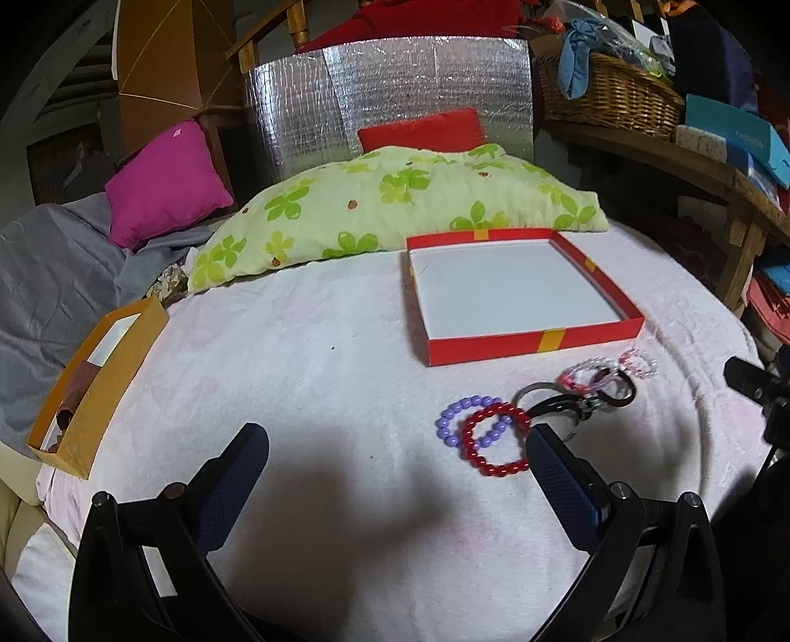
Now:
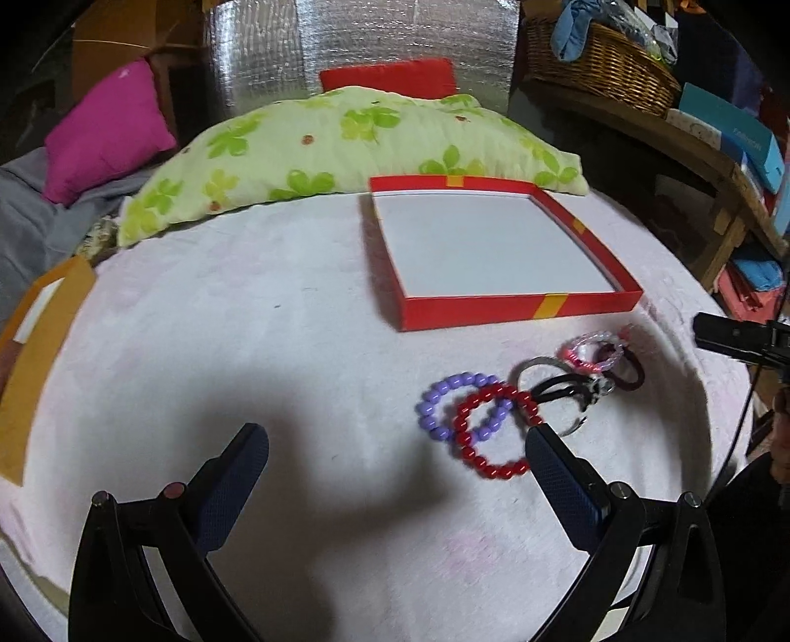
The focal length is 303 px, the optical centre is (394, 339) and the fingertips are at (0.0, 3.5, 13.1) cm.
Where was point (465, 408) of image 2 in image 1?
[471, 422]
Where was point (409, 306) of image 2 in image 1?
[433, 346]
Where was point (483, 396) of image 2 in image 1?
[486, 412]
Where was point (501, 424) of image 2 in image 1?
[501, 435]
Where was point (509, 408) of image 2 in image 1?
[508, 422]
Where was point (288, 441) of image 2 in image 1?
[333, 448]
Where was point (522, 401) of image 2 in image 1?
[519, 417]
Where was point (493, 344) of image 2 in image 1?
[501, 374]
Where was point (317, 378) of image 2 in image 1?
[361, 401]
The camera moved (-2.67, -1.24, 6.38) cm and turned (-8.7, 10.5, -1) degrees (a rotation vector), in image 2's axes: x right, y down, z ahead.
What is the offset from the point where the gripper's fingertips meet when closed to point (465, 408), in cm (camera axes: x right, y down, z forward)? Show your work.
Same point in image 1: (471, 422)
Lens distortion: small
Without the rotation = (471, 422) rotated by (8.7, -10.5, 1) degrees = (411, 373)
Shift in x = 411 - 465 = -54 px
Pixels from centre = 411 - 394 = 17 px
Depth = (focal length * move right - pixels from centre * move ahead) / shift = (303 * (-2.67) - 17 * 6.38) / (-54) = (-809.01 - 108.46) / (-54) = -917.47 / (-54) = 17.0 cm
Right of the camera: about 4.1 cm
Down from the camera: about 4.1 cm
From the fingertips = (right, down, depth) - fingertips = (4.1, 4.1, 17.0) - (0.0, 3.5, 13.1) = (4.1, 0.6, 3.9) cm
Between the fingers? no
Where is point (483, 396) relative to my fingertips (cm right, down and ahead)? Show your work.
Same point in image 1: (486, 412)
Lens distortion: small
Without the rotation = (486, 412) rotated by (8.7, -10.5, 1) degrees = (426, 364)
Shift in x = 426 - 483 = -57 px
Pixels from centre = 426 - 394 = 32 px
Depth = (focal length * move right - pixels from centre * move ahead) / shift = (303 * (-2.67) - 32 * 6.38) / (-57) = (-809.01 - 204.16) / (-57) = -1013.17 / (-57) = 17.8 cm
Right of the camera: about 5.4 cm
Down from the camera: about 3.5 cm
From the fingertips = (right, down, depth) - fingertips = (5.4, 3.5, 17.8) - (0.0, 3.5, 13.1) = (5.4, 0.0, 4.7) cm
Between the fingers? no
